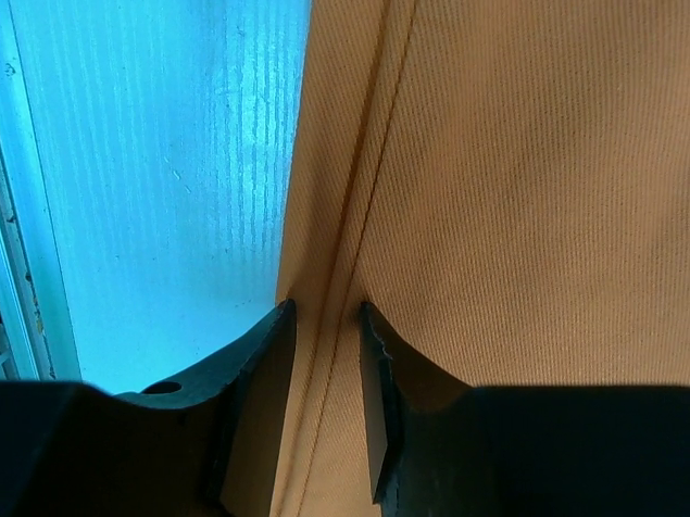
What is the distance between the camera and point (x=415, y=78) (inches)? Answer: Approximately 4.6 inches.
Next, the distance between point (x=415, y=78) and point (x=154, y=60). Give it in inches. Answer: Approximately 3.0 inches.
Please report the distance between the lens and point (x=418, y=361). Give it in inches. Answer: Approximately 3.7 inches.
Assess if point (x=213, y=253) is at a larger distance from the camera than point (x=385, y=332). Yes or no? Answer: Yes.
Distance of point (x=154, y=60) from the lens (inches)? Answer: Approximately 4.9 inches.
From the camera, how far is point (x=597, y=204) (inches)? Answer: Approximately 5.2 inches.
